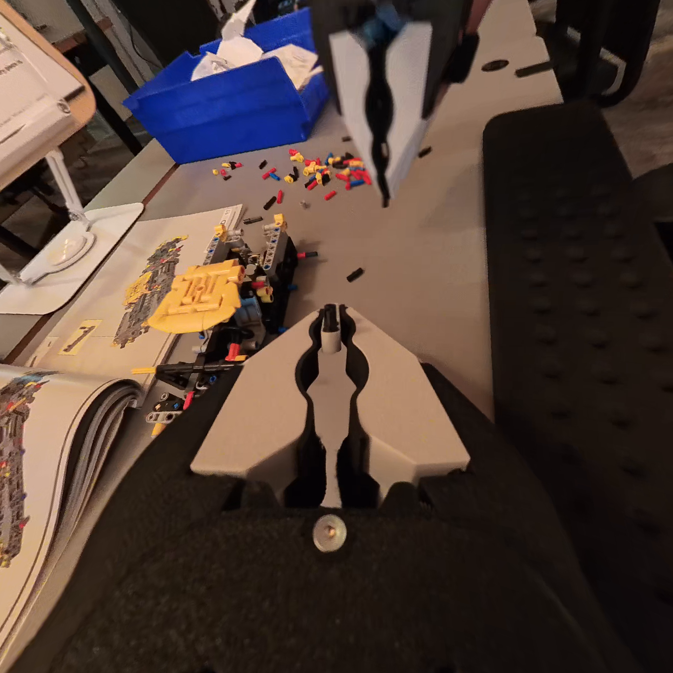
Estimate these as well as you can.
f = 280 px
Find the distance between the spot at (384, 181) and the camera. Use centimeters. 22.1
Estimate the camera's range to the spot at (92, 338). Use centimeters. 30.5
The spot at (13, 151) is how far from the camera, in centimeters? 29.5
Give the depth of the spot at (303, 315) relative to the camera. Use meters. 0.251
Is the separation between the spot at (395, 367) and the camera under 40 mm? no
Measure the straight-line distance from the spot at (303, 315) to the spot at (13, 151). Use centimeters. 35.7
